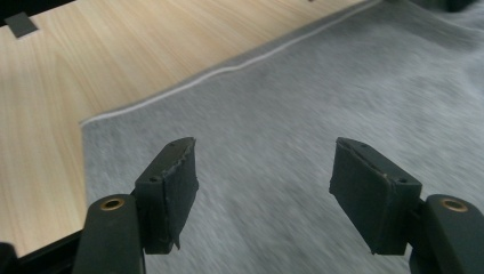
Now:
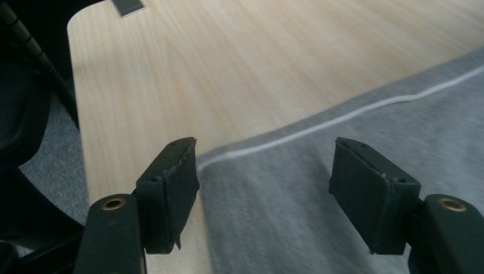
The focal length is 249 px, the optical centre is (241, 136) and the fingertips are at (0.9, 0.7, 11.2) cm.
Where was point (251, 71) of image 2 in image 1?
[120, 69]
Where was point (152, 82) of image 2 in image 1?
[41, 86]
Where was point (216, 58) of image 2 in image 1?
[94, 63]
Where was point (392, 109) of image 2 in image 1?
[220, 77]
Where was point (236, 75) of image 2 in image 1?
[108, 73]
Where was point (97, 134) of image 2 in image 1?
out of view
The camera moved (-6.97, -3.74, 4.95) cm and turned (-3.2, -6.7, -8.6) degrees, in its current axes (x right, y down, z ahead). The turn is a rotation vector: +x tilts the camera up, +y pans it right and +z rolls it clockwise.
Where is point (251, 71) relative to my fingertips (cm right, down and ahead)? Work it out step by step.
Match in image 1: (120, 69)
Lens distortion: small
Without the rotation = (120, 69) rotated by (3.2, 6.7, 8.6) degrees = (164, 42)
Parallax in x = 164 - 251 = -87 px
Pixels from centre = 164 - 241 = -77 px
Depth = (focal length * move right - pixels from centre * move ahead) / parallax = (249 * (-6.97) - (-77) * 4.95) / (-87) = (-1735.53 - (-381.15)) / (-87) = -1354.38 / (-87) = 15.6 cm
Right of the camera = (x - centre x) * depth / focal length = (251 - 241) * 15.6 / 249 = 0.6 cm
Down from the camera = (y - centre y) * depth / focal length = (71 - 136) * 15.6 / 249 = -4.1 cm
From the fingertips = (right, down, depth) - fingertips = (0.6, -4.1, 15.6) - (0.9, 0.7, 11.2) = (-0.3, -4.8, 4.4) cm
Would closing now pinch that exact spot? no
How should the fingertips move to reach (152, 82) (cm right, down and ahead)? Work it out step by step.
Match in image 1: (41, 86)
Lens distortion: small
Without the rotation = (41, 86) rotated by (3.2, 6.7, 8.6) degrees = (92, 50)
Parallax in x = 92 - 152 = -60 px
Pixels from centre = 92 - 241 = -149 px
Depth = (focal length * move right - pixels from centre * move ahead) / parallax = (249 * (-6.97) - (-149) * 4.95) / (-60) = (-1735.53 - (-737.55)) / (-60) = -997.98 / (-60) = 16.6 cm
Right of the camera = (x - centre x) * depth / focal length = (152 - 241) * 16.6 / 249 = -5.9 cm
Down from the camera = (y - centre y) * depth / focal length = (82 - 136) * 16.6 / 249 = -3.6 cm
From the fingertips = (right, down, depth) - fingertips = (-5.9, -3.6, 16.6) - (0.9, 0.7, 11.2) = (-6.8, -4.3, 5.4) cm
Would closing now pinch that exact spot? no
